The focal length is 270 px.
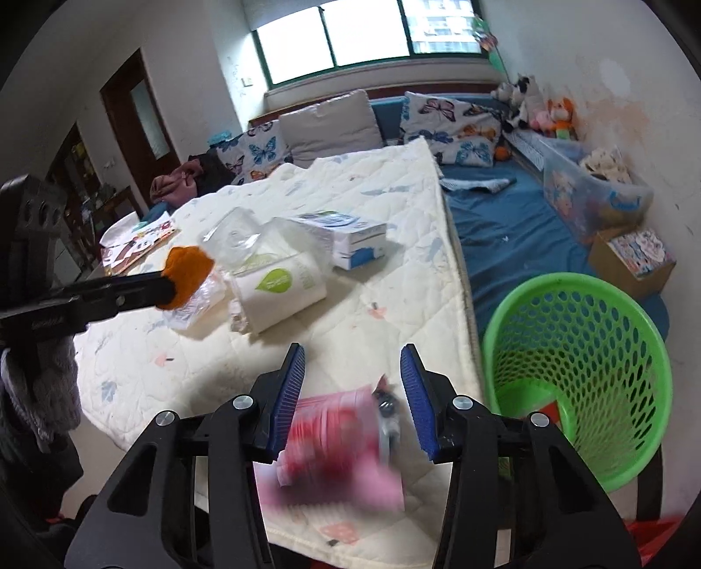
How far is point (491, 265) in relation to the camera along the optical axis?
69.3 centimetres

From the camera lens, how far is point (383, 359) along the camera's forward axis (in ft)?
0.725

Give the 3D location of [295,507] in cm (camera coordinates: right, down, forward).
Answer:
(-4.0, 15.6, 13.5)

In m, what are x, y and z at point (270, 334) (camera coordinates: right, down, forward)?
(-0.085, 0.054, 0.266)

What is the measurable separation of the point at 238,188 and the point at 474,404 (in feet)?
2.515

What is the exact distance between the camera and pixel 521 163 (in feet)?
3.708

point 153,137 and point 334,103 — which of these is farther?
point 153,137

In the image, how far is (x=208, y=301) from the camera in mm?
288

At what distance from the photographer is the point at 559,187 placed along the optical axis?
0.714m

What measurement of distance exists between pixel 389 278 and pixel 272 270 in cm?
12.3

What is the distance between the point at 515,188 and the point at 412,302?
1.049 meters

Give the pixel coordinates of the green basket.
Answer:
(583, 368)

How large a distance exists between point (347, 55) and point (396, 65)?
19.18 inches

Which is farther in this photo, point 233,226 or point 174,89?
point 174,89

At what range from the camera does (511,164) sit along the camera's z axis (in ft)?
3.847

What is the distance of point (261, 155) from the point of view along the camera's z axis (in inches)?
62.88

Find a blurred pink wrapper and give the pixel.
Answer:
(338, 438)

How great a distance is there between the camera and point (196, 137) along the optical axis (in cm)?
176.8

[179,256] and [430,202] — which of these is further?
[430,202]
